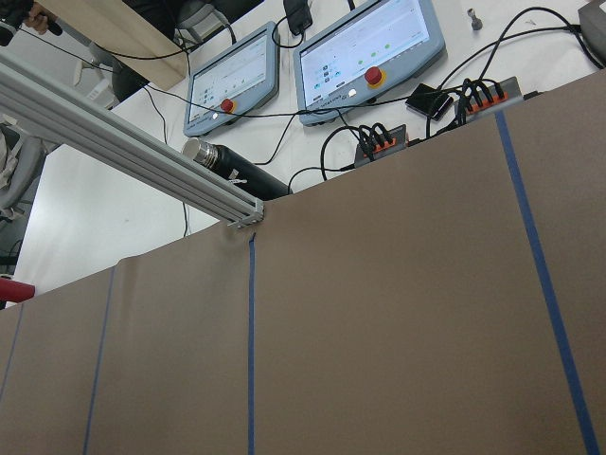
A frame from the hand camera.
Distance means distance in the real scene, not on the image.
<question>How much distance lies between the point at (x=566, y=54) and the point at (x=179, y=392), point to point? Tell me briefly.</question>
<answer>Just about 30.2 inches.</answer>
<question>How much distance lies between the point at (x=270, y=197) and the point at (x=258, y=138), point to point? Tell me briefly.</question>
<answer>Just about 9.3 inches.</answer>
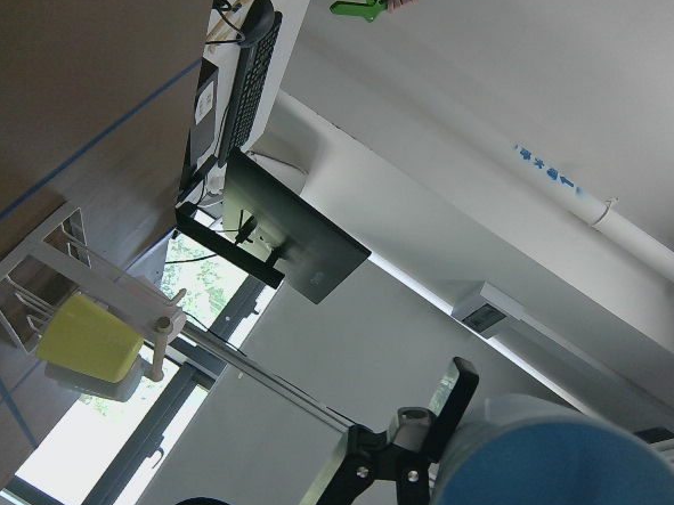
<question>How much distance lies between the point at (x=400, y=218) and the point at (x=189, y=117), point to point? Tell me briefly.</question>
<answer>Just about 73.0 inches.</answer>
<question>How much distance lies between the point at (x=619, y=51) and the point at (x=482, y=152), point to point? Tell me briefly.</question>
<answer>Just about 27.2 inches.</answer>
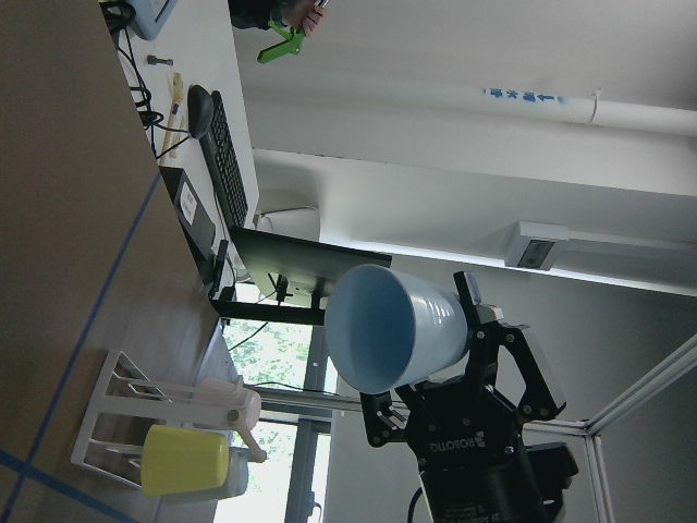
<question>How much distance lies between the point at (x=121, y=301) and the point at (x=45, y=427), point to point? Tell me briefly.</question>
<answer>Just about 7.0 inches.</answer>
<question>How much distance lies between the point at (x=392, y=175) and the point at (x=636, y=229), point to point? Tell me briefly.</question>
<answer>Just about 49.1 inches.</answer>
